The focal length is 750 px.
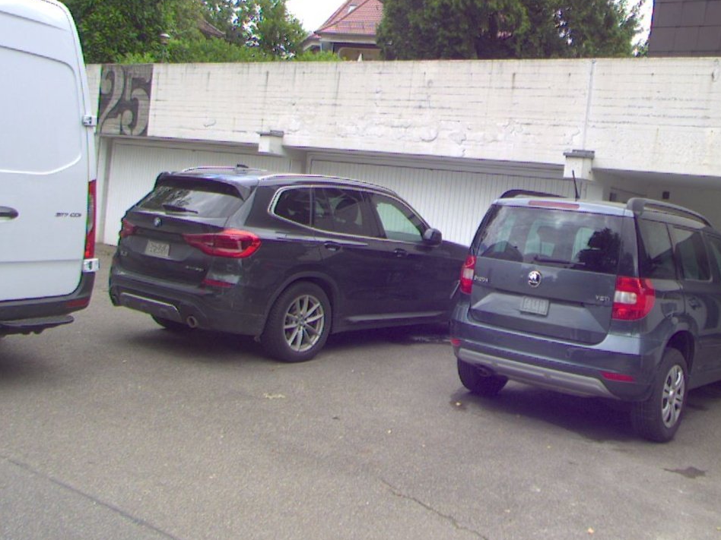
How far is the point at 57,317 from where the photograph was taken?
5723mm

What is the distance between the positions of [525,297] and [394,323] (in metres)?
2.77

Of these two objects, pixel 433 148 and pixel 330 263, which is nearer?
pixel 330 263

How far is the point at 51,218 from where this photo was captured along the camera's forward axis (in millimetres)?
5604

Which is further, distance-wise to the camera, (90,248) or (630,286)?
(90,248)

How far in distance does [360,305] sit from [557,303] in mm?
2675

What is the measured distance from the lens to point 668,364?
4.99 m

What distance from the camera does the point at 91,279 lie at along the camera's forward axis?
5.81 m

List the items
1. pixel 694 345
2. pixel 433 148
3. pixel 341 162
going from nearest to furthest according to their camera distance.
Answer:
1. pixel 694 345
2. pixel 433 148
3. pixel 341 162

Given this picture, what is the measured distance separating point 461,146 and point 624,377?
5844mm

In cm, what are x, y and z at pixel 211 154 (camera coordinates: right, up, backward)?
(-269, 207, -1441)

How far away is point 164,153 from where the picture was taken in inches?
602

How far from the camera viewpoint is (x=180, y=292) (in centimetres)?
642

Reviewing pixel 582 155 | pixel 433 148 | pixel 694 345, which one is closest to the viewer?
pixel 694 345

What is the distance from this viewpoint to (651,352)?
15.7 ft

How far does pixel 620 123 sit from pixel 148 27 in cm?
1113

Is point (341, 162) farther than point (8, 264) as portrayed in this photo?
Yes

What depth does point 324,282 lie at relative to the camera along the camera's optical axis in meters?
7.09

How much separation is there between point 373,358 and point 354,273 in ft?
2.76

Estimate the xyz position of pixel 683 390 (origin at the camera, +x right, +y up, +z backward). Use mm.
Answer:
(2390, -865, -5309)

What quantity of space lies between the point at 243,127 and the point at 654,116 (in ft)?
23.2

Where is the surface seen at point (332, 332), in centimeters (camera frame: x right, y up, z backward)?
(-24, -56, -717)

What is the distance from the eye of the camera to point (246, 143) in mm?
12933
